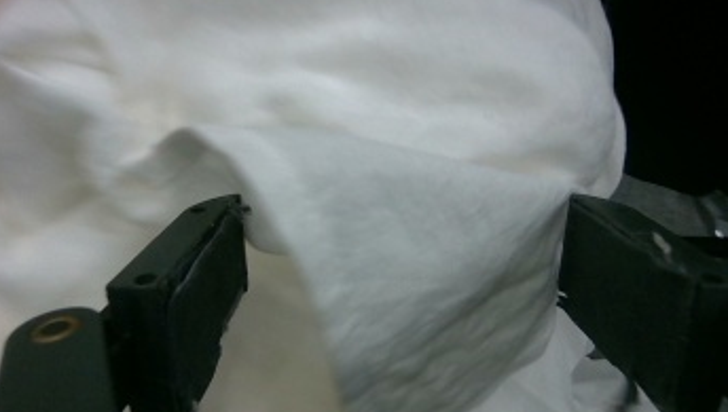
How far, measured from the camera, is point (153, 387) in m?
0.068

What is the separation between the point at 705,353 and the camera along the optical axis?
0.214ft

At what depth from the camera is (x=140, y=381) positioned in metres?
0.068

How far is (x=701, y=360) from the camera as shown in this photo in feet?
0.214

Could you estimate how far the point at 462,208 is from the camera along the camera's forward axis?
96mm

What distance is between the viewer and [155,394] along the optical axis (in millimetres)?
68

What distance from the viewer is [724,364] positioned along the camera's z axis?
66 millimetres

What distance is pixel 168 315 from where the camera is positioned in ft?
0.218
